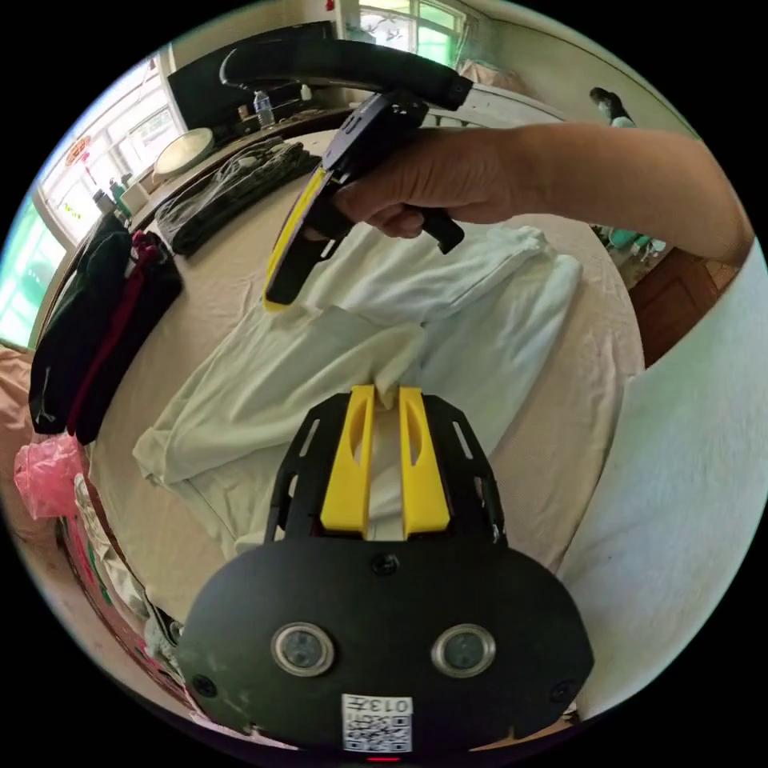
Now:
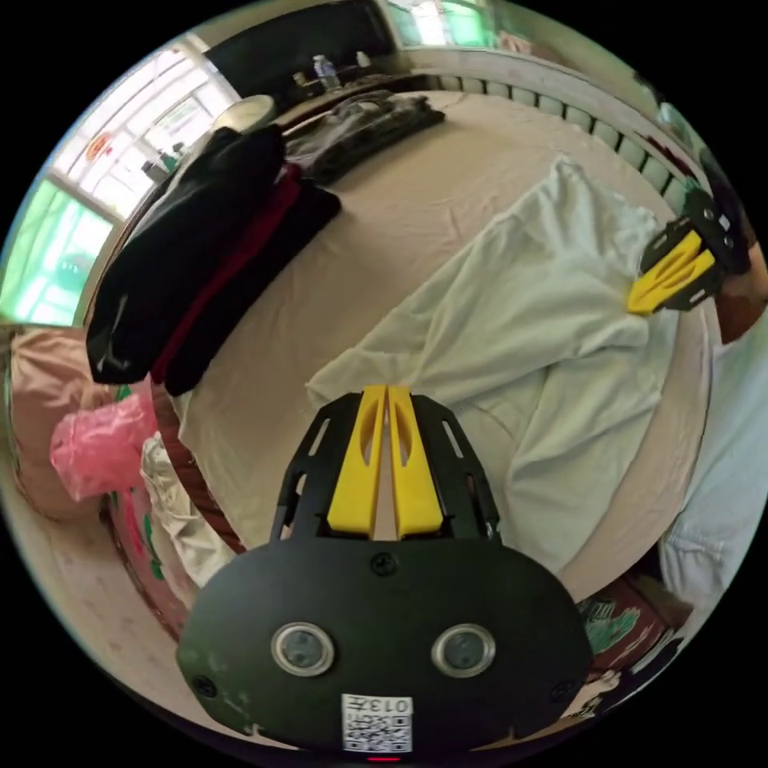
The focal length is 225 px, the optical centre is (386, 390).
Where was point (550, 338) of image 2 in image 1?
[291, 422]
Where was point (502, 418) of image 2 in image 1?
[241, 497]
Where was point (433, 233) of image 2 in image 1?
[226, 313]
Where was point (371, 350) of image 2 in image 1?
[162, 431]
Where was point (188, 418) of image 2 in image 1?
[94, 463]
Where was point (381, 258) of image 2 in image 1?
[187, 344]
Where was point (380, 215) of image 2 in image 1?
[201, 295]
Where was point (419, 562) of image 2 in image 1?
on the gripper
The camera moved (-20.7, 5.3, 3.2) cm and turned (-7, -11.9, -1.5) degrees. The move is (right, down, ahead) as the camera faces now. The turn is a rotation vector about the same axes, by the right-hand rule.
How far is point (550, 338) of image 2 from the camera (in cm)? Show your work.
Same point in image 1: (291, 422)
Lens distortion: too large to triangulate
Depth by eye ≈ 18.3 cm
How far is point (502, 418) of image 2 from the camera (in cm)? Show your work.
Same point in image 1: (241, 497)
Lens distortion: too large to triangulate
Depth by eye ≈ 18.4 cm
